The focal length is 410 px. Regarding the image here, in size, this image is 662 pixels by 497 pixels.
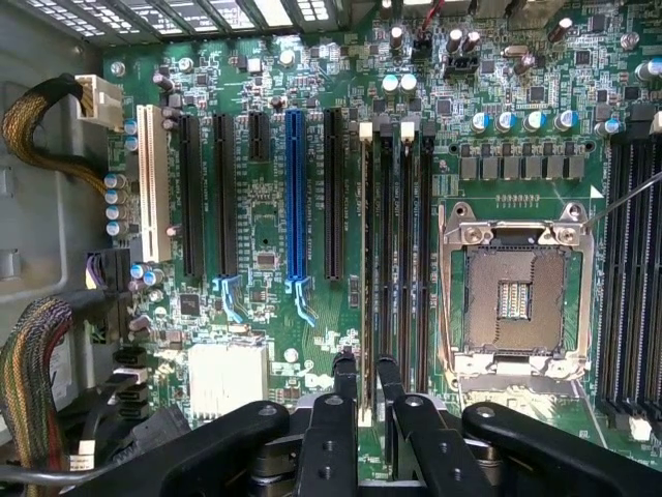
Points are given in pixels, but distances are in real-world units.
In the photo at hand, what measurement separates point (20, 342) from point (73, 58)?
158mm

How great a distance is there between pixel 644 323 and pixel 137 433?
10.09 inches

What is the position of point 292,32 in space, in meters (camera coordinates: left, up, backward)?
(0.021, 0.118, -0.217)

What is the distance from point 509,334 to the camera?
0.706 ft

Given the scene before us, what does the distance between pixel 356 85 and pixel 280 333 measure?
14.4 cm

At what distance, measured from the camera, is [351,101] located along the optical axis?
218mm

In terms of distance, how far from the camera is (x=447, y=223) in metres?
0.21

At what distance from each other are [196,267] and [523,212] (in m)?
0.18

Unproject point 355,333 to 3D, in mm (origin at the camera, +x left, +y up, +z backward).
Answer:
(-14, -45, -229)

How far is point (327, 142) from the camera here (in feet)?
0.70

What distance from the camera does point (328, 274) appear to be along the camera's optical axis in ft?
0.72

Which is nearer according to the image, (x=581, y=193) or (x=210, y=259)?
(x=581, y=193)

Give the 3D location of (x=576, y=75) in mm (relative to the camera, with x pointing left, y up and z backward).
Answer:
(-123, 89, -201)

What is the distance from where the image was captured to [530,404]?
8.61 inches

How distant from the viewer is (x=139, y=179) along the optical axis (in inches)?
9.24

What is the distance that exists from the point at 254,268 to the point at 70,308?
0.09 metres

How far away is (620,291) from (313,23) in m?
0.21

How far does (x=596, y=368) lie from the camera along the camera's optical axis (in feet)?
0.70

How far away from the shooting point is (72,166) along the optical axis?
8.46 inches

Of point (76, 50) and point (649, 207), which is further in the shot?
point (76, 50)
